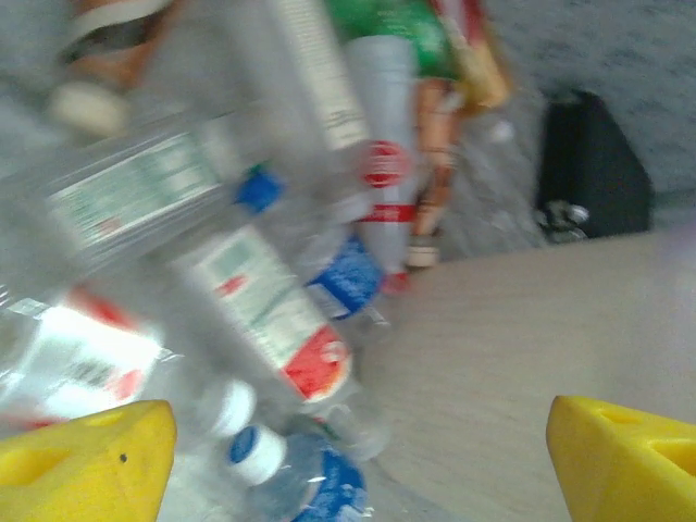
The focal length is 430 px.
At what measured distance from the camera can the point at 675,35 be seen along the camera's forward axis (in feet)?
1.717

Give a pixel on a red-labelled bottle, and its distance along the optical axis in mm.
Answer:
[277, 315], 250 mm

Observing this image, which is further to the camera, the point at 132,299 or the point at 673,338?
the point at 132,299

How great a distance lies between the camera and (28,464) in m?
0.071

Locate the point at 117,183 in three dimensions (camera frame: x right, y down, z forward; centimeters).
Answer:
(-10.9, -3.6, 19.7)

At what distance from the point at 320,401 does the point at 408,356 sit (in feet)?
0.279

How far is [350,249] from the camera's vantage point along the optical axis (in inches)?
11.63

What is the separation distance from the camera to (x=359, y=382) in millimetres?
366

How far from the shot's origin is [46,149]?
229 millimetres

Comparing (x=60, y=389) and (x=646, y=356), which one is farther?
(x=646, y=356)

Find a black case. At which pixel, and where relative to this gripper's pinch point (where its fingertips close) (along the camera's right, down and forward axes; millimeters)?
[593,163], offset (326, -169, 484)

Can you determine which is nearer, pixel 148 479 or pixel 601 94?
pixel 148 479

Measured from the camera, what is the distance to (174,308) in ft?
0.886

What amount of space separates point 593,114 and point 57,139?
627 millimetres

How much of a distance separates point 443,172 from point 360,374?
7.50 inches

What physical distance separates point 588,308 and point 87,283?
290 mm

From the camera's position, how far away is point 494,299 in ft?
1.024

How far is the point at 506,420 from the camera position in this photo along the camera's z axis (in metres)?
0.258

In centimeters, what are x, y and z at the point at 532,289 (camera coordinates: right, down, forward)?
(12.3, 1.9, 29.3)
